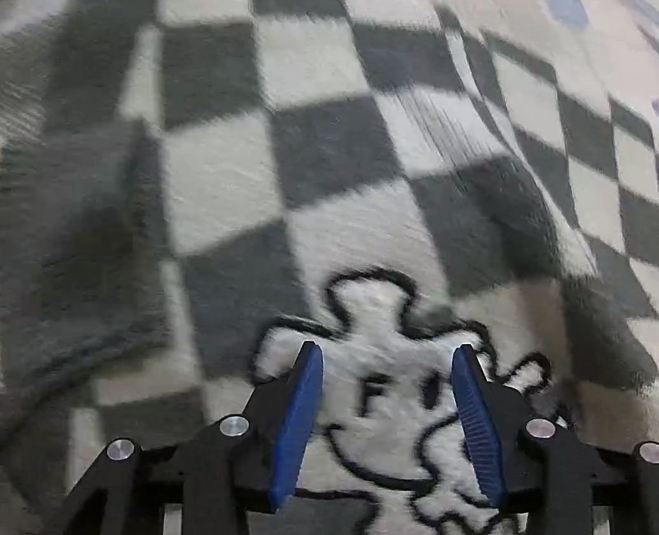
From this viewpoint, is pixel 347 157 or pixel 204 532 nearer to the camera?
pixel 204 532

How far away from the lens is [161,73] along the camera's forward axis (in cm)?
14.4

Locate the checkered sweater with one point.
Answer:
(386, 114)

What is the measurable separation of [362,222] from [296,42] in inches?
3.54

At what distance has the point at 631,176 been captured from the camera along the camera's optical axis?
0.193 metres

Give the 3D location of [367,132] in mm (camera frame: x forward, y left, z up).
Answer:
(151, -15, 55)

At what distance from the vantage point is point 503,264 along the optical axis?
14.3 cm

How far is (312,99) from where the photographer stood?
0.151 metres

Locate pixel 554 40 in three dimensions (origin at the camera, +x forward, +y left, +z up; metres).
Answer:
(0.228, -0.168, 0.178)

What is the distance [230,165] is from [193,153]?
0.016 metres

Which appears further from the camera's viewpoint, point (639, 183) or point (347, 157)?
point (639, 183)

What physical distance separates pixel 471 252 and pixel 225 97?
118 millimetres

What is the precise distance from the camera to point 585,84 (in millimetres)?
210

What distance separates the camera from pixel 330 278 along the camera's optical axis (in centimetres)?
14.0

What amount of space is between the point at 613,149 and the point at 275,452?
0.257 meters

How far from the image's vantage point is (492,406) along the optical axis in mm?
81

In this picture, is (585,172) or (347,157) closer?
(347,157)

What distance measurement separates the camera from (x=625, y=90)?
0.727 ft
